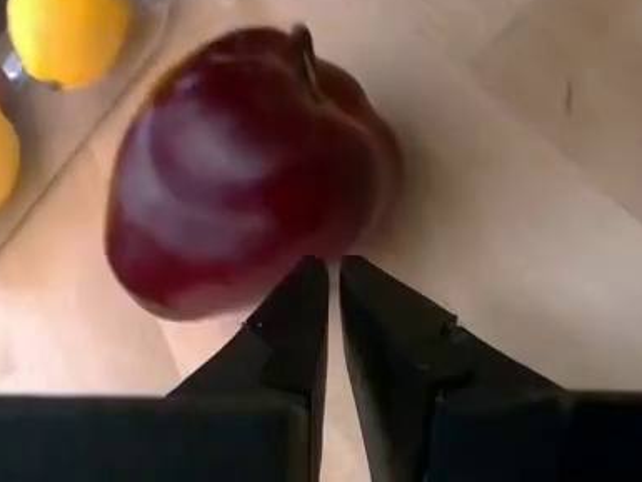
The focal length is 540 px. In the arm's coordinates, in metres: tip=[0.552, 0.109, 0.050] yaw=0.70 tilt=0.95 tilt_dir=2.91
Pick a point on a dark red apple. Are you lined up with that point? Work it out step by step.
Dark red apple: at (260, 164)
Where the gripper would land if lowered straight down: (443, 307)
Gap right in the image ≈ -0.010 m
Gap up in the image ≈ 0.024 m
Image right, in the arm's axes = (cos(yaw), sin(yaw)) = (cos(0.70), sin(0.70)) = (0.765, 0.644)
Image up, in the arm's axes = (-sin(yaw), cos(yaw)) = (-0.644, 0.765)
Move = gap right × image right + gap up × image up = -0.010 × (0.765, 0.644) + 0.024 × (-0.644, 0.765) = (-0.023, 0.012) m
Target = tip + move = (0.552, 0.109) + (-0.023, 0.012) = (0.529, 0.121) m
Length of the move = √((-0.023)² + 0.012²) = 0.026 m
Lined up (within 0.02 m)? 0.026 ≥ 0.02, so no
